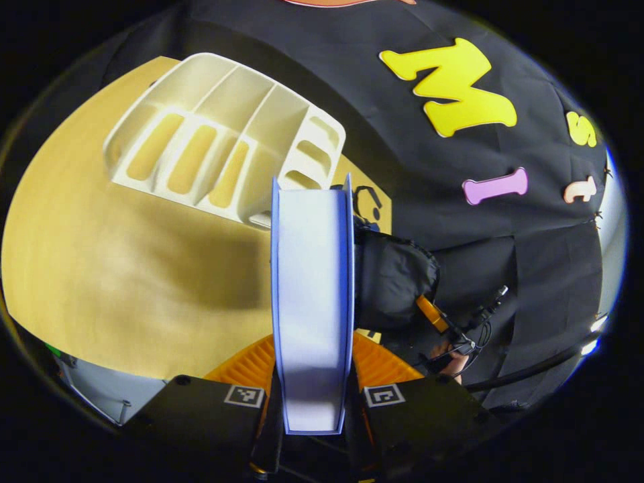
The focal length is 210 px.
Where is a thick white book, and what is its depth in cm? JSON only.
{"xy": [312, 212], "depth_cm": 11.3}
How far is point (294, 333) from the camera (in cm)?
10.4
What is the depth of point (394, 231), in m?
0.943
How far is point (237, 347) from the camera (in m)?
0.342
